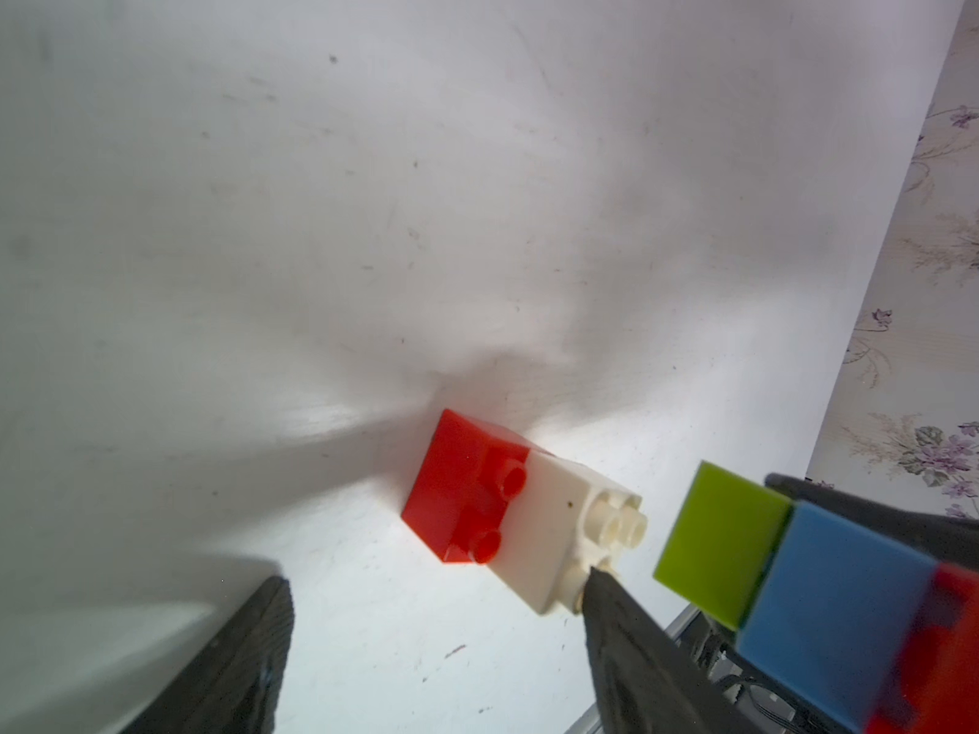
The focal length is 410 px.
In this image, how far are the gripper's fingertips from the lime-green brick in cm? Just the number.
7.3
